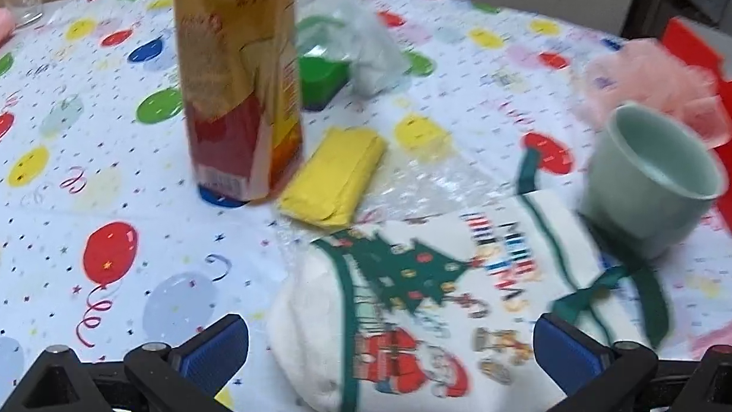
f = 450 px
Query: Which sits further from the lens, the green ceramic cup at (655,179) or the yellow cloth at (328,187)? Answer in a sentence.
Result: In this photo, of the yellow cloth at (328,187) and the green ceramic cup at (655,179), the more distant one is the yellow cloth.
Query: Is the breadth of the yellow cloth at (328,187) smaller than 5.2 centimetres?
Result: Yes.
